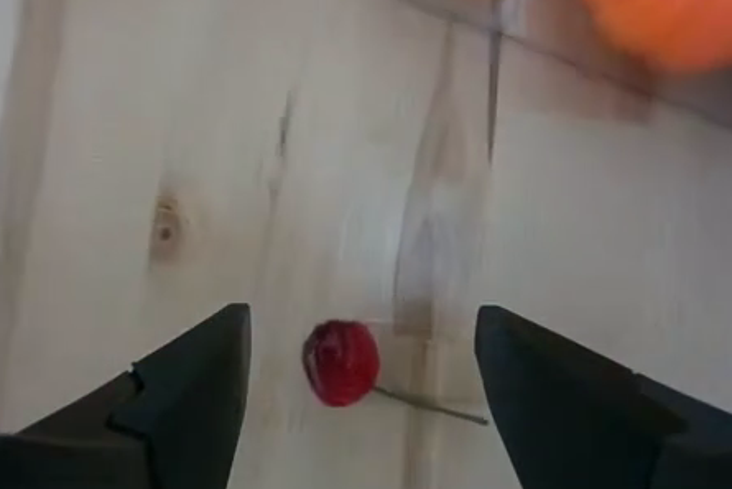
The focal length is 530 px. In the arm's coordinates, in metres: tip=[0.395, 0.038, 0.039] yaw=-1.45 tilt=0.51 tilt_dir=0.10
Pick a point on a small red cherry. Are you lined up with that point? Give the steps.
Small red cherry: pixel (344, 363)
Where the gripper would land: (359, 326)
Error right in the image ~ -0.003 m
Error up in the image ~ -0.009 m
Image right, in the arm's axes = (cos(yaw), sin(yaw)) = (cos(-1.45), sin(-1.45)) = (0.121, -0.993)
Image up, in the arm's axes = (-sin(yaw), cos(yaw)) = (0.993, 0.121)
Move = error right * image right + error up * image up = -0.003 * (0.121, -0.993) + (-0.009) * (0.993, 0.121) = (-0.009, 0.002) m
Goal = tip + move = (0.395, 0.038) + (-0.009, 0.002) = (0.386, 0.040) m
Distance to move = sqrt((-0.009)**2 + 0.002**2) = 0.009 m
Lined up (within 0.02 m)? 0.009 < 0.02, so yes
